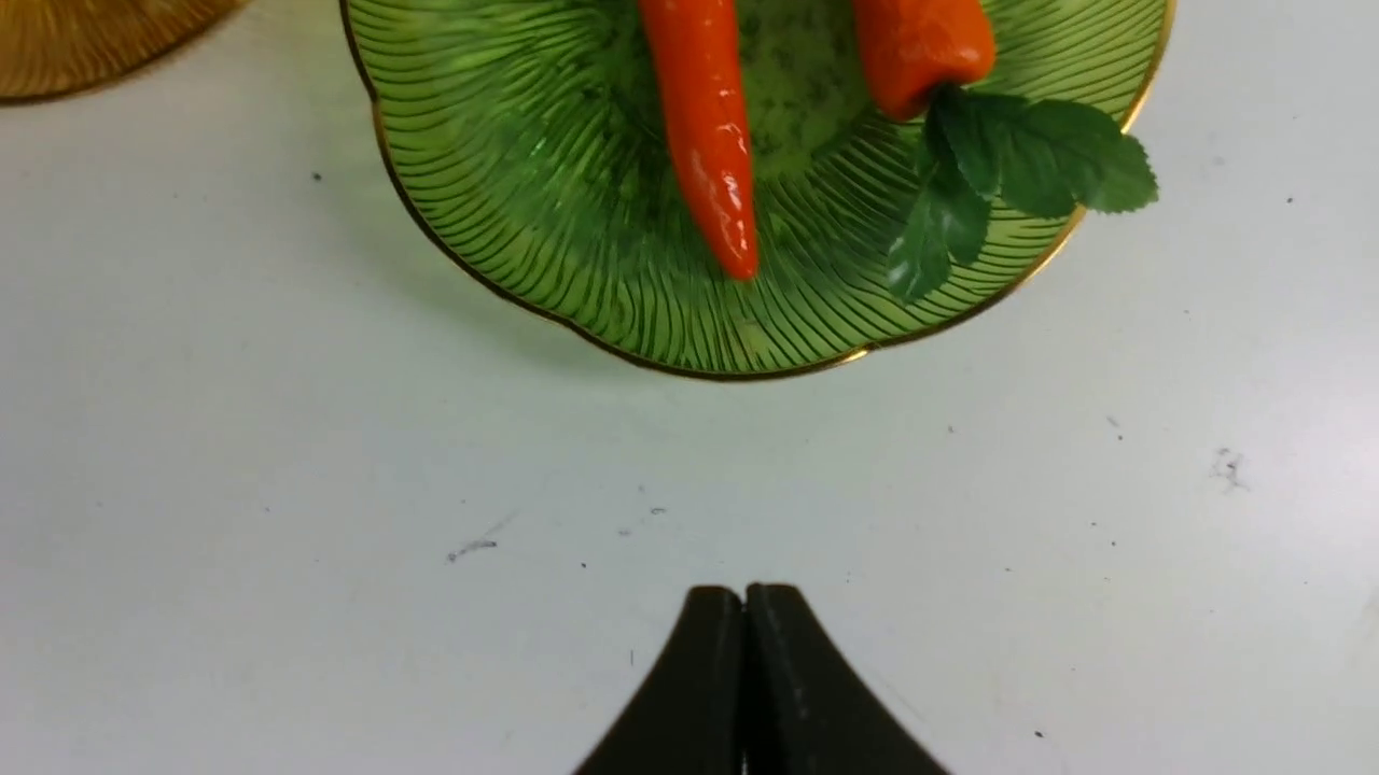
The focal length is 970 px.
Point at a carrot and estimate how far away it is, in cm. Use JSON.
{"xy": [696, 114], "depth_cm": 30.7}
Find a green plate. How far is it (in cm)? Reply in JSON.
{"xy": [510, 82], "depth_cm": 33.5}
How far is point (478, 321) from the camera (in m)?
0.337
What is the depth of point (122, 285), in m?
0.342
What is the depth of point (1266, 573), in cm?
32.5
